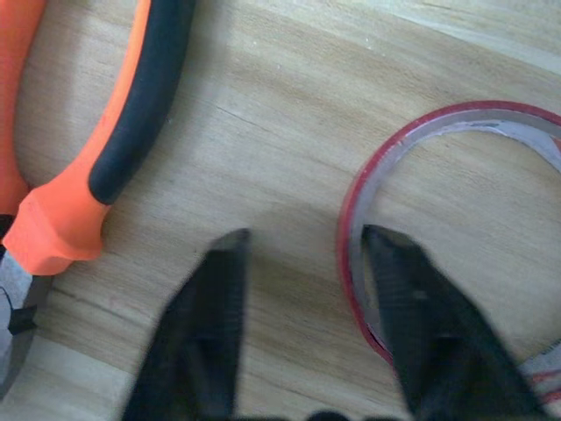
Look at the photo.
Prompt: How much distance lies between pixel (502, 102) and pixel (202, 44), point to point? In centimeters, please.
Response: about 9.3 centimeters

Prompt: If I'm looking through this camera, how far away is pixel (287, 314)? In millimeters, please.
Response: about 107 millimeters

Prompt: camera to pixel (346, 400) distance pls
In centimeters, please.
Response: about 10.8 centimeters

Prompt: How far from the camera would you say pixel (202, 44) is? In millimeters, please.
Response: about 104 millimeters

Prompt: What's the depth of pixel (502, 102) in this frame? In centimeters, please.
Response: about 10.3 centimeters

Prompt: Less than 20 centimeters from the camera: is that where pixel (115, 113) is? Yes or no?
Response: yes

